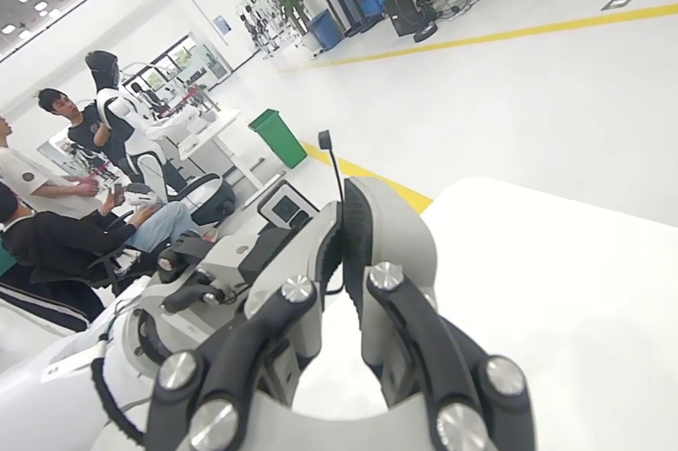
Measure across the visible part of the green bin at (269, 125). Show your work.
Physical size ≈ 49.1 cm
Edges: (260, 116), (302, 160)
Apparent size = sqrt((302 - 260)^2 + (160 - 116)^2) = 61 px
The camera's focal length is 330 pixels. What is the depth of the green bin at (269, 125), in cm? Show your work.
Depth = focal length * physical size / apparent size = 330 * 49.1 / 61 = 265.6 cm
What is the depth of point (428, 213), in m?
0.523
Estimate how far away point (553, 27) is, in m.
2.052
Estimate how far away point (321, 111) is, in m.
3.445
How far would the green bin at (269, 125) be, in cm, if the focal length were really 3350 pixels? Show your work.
Depth = focal length * physical size / apparent size = 3350 * 49.1 / 61 = 2696.5 cm
